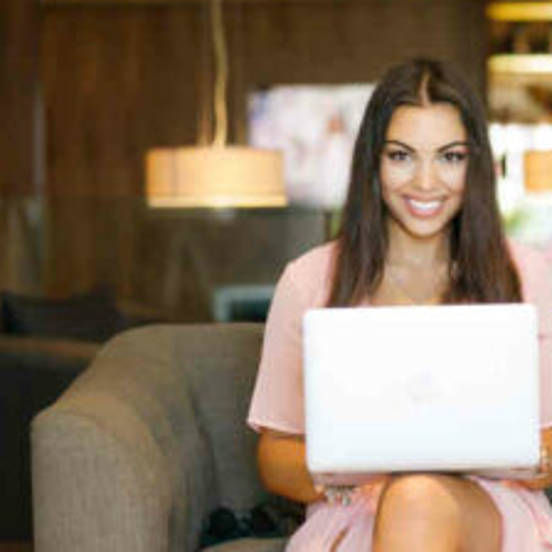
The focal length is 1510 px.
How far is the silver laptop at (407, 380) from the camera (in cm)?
198.0
